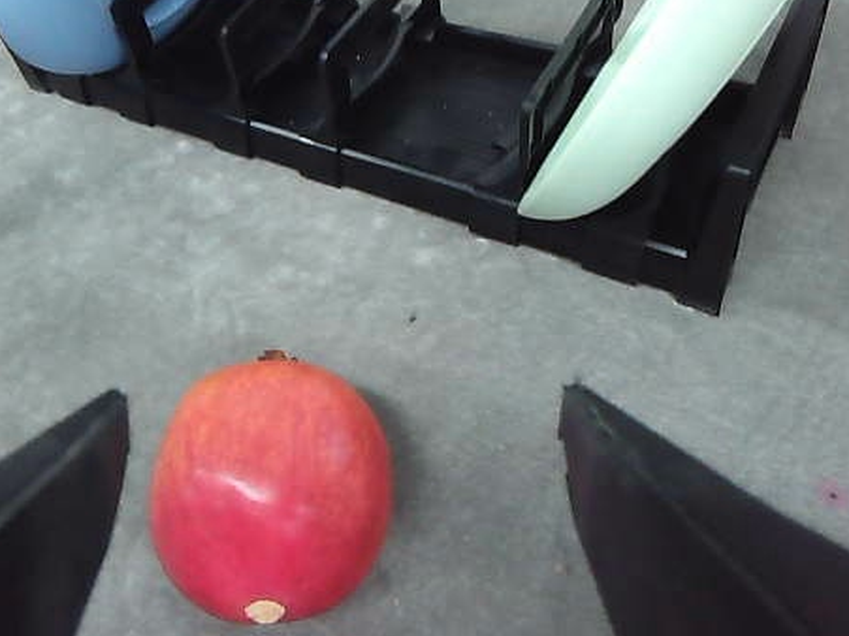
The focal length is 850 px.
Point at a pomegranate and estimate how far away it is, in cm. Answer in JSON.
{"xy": [272, 488], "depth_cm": 24.4}
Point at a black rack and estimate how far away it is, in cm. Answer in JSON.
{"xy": [439, 121], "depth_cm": 42.0}
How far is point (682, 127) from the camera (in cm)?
25.3
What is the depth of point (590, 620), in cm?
26.8
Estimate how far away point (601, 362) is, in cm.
32.5
